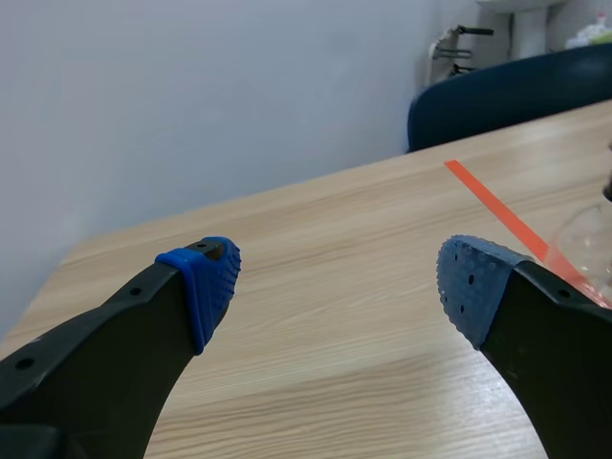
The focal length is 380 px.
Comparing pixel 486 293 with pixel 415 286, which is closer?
pixel 486 293

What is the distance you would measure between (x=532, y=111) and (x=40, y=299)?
85.1 cm

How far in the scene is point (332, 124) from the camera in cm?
131.4

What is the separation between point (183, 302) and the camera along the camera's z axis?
10.1cm

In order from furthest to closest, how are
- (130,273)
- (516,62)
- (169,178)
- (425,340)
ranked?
(169,178) > (516,62) > (130,273) > (425,340)

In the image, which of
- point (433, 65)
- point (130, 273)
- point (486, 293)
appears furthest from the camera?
point (433, 65)

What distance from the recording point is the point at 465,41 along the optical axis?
2374 millimetres

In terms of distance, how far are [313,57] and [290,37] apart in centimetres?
11.6

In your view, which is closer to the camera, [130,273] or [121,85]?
[130,273]

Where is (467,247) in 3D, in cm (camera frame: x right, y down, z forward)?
(4.6, 0.3, 11.0)

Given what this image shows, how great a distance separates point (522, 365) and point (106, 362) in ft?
0.31

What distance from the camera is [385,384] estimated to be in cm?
31.1

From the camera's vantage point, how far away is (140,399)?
86mm

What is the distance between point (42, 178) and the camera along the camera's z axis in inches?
23.94

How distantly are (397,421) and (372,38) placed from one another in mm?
1606

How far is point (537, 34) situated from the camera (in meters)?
2.21

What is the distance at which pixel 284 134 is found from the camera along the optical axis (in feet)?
3.65

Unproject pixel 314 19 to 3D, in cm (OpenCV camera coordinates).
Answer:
(1.6, -70.1, 119.9)

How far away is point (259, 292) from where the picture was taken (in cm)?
44.2

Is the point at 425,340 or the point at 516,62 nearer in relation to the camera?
the point at 425,340

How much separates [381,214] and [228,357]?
27.0 cm

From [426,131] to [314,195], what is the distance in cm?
23.9

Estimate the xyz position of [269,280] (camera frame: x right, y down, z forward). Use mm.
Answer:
(-48, 52, 456)
